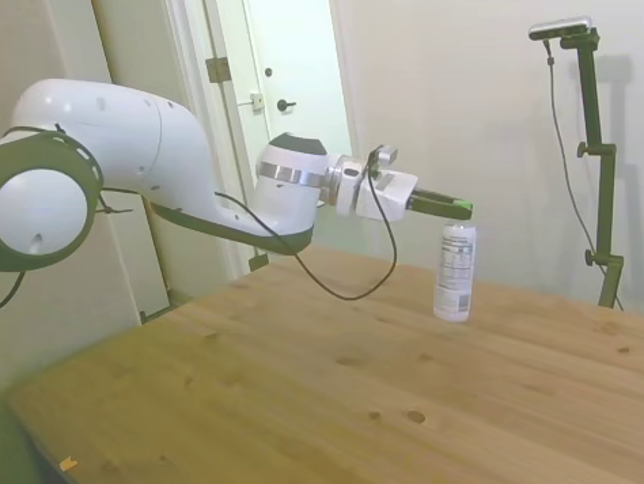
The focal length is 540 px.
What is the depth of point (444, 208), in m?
0.849
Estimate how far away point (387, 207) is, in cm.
78.6
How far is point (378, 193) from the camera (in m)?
0.787
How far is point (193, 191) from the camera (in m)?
0.639
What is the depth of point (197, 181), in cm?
63.9
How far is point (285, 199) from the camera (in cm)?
76.9
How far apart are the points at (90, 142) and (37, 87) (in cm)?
7.2
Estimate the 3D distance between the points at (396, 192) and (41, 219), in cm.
48.8
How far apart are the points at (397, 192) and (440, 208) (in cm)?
7.8
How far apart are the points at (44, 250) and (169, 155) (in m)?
0.177
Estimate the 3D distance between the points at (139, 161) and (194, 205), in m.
0.102
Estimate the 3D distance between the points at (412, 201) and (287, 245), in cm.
20.6
